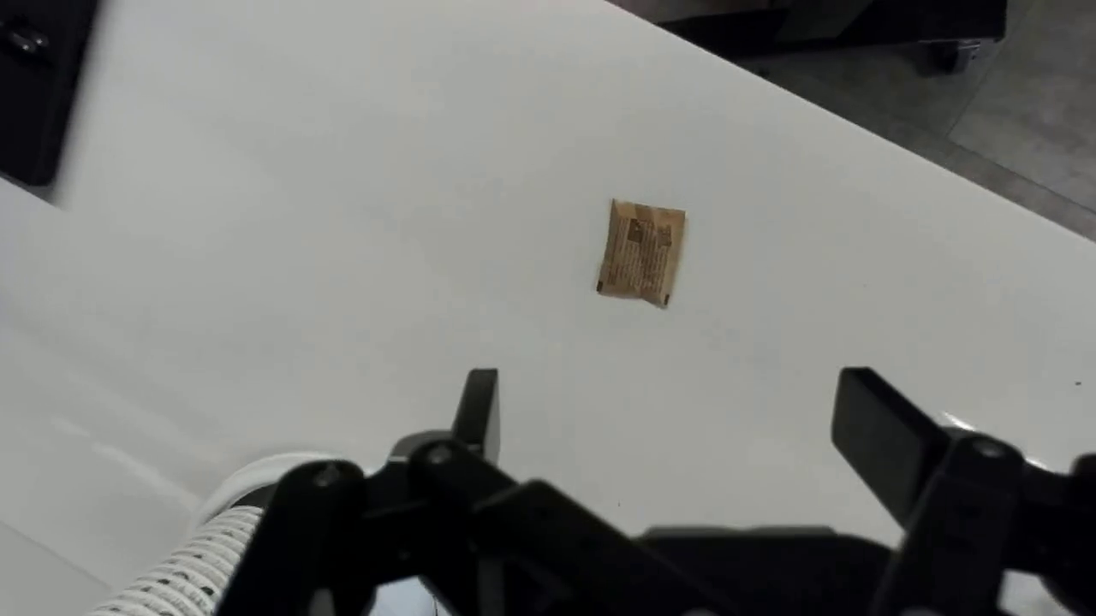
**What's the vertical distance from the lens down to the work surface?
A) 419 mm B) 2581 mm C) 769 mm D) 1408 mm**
A) 419 mm

